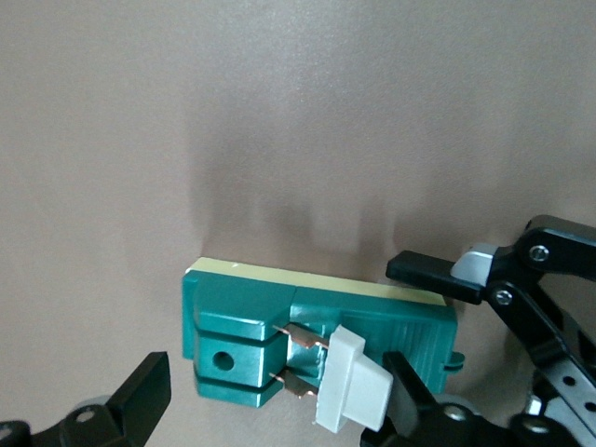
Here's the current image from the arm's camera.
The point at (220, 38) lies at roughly 15 centimetres from the camera.
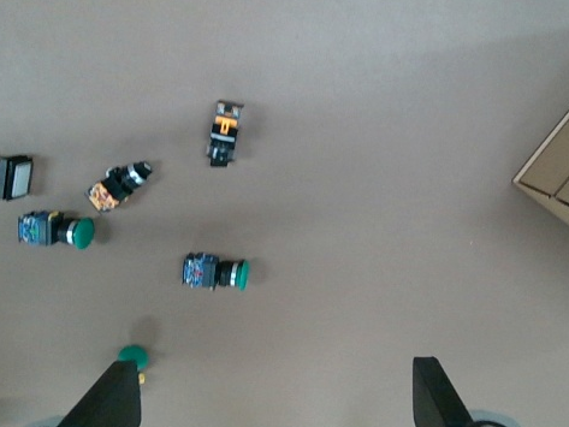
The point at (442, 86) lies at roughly 53 centimetres from the camera.
